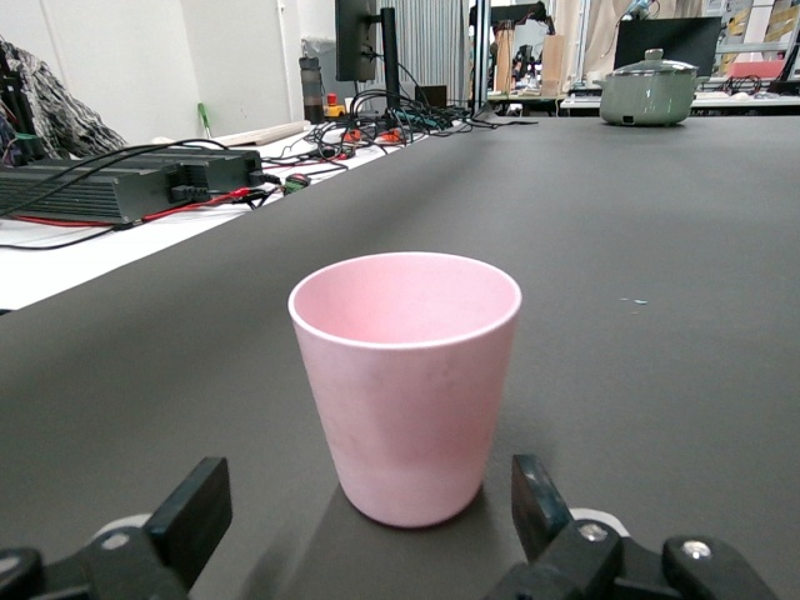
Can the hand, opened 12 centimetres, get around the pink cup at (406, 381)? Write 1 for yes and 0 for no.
1
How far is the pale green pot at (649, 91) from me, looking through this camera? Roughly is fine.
approx. 130 centimetres
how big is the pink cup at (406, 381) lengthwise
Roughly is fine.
approx. 10 centimetres
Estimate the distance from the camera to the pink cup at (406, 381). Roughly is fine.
approx. 14 centimetres
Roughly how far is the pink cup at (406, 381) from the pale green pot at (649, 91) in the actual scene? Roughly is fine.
approx. 147 centimetres
